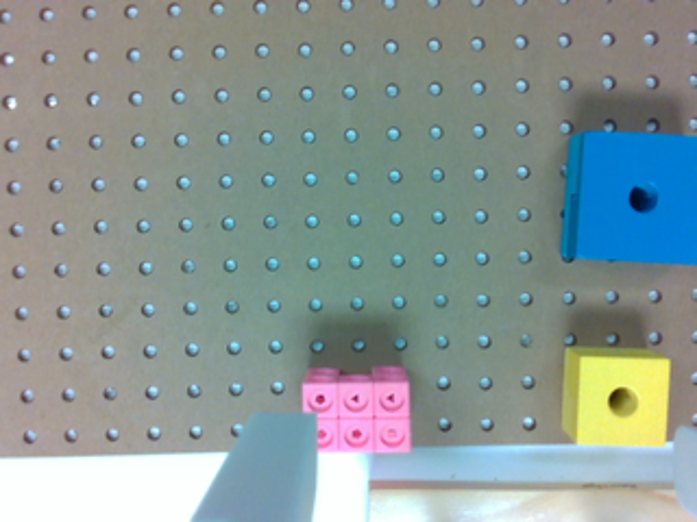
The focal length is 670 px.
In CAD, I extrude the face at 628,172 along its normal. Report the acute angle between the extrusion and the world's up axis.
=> about 3 deg
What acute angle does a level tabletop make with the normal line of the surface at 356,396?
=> about 89 deg
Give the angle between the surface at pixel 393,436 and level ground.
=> about 5 deg
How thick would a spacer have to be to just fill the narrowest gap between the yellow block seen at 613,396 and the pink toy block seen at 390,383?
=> about 93 mm
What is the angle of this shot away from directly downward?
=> about 3 deg
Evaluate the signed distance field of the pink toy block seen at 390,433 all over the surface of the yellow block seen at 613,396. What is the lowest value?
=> about 91 mm
